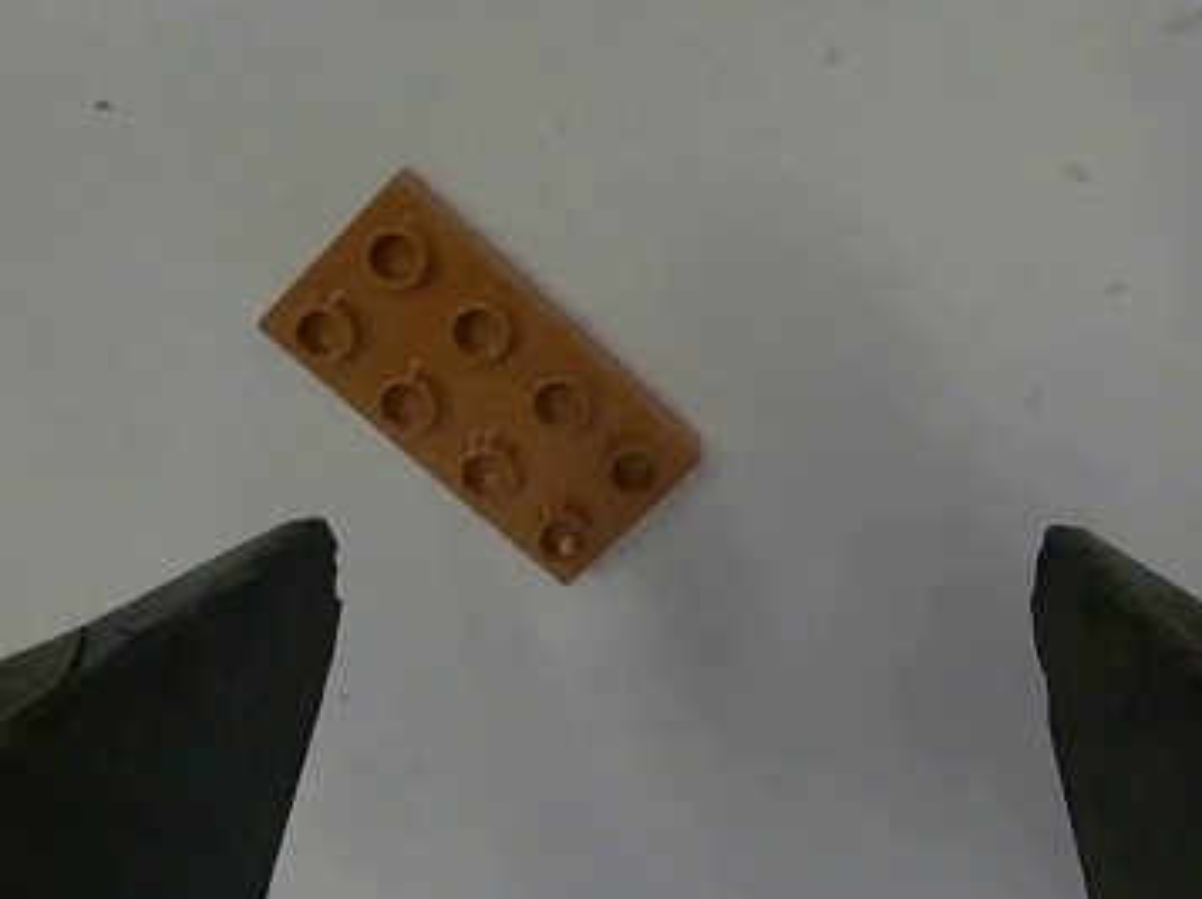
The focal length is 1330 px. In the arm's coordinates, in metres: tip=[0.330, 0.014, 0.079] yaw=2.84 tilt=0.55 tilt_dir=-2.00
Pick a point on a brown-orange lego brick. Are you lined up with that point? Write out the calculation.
Brown-orange lego brick: pixel (425, 331)
Where the gripper would land: (666, 372)
Gap right in the picture ~ -0.036 m
Gap up in the picture ~ 0.009 m
Picture right, in the arm's axes = (cos(yaw), sin(yaw)) = (cos(2.84), sin(2.84)) = (-0.955, 0.297)
Picture up, in the arm's axes = (-sin(yaw), cos(yaw)) = (-0.297, -0.955)
Move = gap right * picture right + gap up * picture up = -0.036 * (-0.955, 0.297) + 0.009 * (-0.297, -0.955) = (0.032, -0.019) m
Goal = tip + move = (0.330, 0.014) + (0.032, -0.019) = (0.362, -0.005) m
Distance to move = sqrt(0.032**2 + (-0.019)**2) = 0.037 m
Lined up (within 0.02 m)? 0.037 >= 0.02, so no
